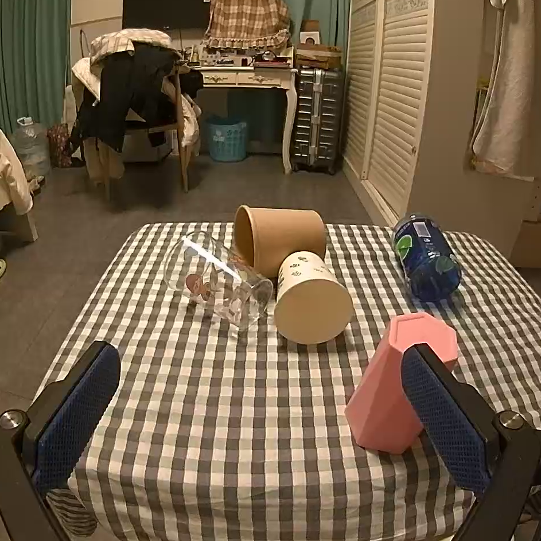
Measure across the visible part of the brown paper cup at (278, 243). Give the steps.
True size: about 7.3 cm
Edges: (277, 274), (281, 209)
Size in the image = sqrt((281 - 277)^2 + (274 - 209)^2) = 65 px
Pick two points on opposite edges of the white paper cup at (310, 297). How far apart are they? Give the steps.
True size: about 6.9 cm
Edges: (277, 294), (352, 302)
Size in the image = sqrt((352 - 277)^2 + (302 - 294)^2) = 75 px
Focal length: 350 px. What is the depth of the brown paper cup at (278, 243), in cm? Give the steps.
Distance from the camera = focal length * true size / size in the image = 350 * 7.3 / 65 = 39.3 cm
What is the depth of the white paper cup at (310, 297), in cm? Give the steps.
Distance from the camera = focal length * true size / size in the image = 350 * 6.9 / 75 = 32.2 cm
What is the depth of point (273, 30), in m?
2.145
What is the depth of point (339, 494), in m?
0.198
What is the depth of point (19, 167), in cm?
124.8
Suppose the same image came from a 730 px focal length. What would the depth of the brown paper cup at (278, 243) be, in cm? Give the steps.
Distance from the camera = focal length * true size / size in the image = 730 * 7.3 / 65 = 82.0 cm
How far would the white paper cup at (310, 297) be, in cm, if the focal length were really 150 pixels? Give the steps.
Distance from the camera = focal length * true size / size in the image = 150 * 6.9 / 75 = 13.8 cm
